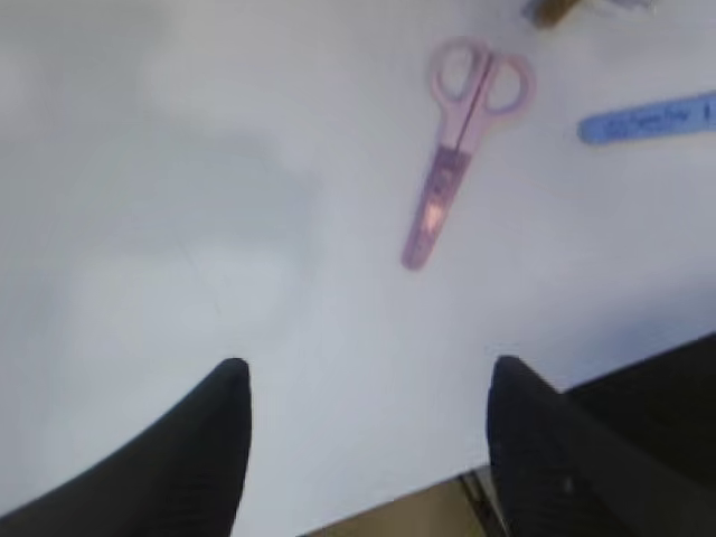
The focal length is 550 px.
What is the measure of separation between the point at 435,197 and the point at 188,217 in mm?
134

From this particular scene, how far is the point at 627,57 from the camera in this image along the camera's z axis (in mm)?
280

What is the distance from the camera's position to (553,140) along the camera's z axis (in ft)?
0.941

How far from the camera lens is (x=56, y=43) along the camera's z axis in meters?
0.290

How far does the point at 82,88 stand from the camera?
29.3 cm

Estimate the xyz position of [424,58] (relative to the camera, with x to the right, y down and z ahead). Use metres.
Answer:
(0.034, -0.098, 0.283)

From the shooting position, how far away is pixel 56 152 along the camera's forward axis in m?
0.298

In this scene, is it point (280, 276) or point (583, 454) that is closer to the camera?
point (583, 454)

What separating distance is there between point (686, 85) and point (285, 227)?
218 millimetres

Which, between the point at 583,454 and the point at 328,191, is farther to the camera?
the point at 328,191

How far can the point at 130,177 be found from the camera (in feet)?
0.977

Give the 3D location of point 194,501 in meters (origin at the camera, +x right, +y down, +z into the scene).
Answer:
(-0.025, 0.038, 0.084)

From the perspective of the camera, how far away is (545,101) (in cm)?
28.4

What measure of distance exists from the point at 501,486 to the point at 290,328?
20.9 cm

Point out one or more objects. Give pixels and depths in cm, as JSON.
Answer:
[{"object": "pink scissors", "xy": [459, 151], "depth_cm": 28.5}]

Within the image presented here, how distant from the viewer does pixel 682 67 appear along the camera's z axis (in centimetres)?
27.9

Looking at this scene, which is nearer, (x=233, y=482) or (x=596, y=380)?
(x=233, y=482)

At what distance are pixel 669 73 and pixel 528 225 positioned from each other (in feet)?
0.334
